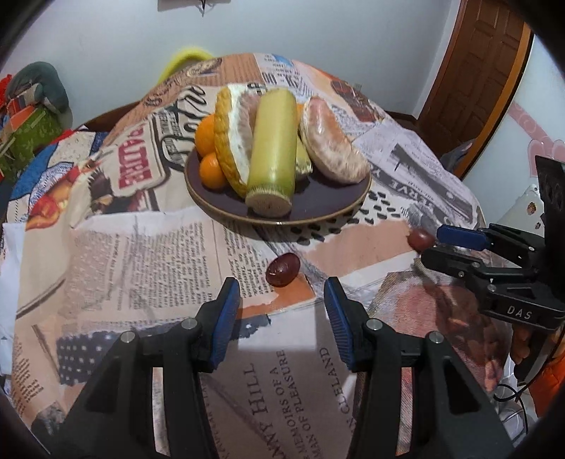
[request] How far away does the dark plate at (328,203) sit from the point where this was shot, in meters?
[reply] 0.187
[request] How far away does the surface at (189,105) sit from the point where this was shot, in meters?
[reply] 0.301
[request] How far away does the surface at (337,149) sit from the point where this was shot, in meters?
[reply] 0.195
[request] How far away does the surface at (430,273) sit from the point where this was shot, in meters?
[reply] 0.163
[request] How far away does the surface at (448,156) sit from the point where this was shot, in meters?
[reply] 1.308
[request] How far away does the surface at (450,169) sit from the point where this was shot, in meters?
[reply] 1.293
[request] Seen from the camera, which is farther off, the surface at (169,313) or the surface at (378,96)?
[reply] surface at (378,96)
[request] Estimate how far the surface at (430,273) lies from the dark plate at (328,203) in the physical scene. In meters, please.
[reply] 0.117
